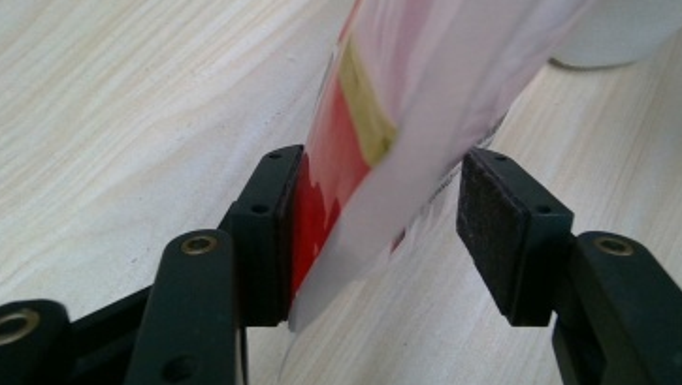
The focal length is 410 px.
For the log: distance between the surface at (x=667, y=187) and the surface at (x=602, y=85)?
2.4 inches
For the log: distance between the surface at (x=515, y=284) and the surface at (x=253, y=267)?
2.1 inches
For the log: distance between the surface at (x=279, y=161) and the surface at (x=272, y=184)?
0.5 inches
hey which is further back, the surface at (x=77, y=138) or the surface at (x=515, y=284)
the surface at (x=77, y=138)
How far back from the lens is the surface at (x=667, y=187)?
7.4 inches
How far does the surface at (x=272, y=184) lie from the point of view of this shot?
3.5 inches
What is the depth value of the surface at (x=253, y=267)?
3.2 inches
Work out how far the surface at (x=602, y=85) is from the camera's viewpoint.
8.2 inches
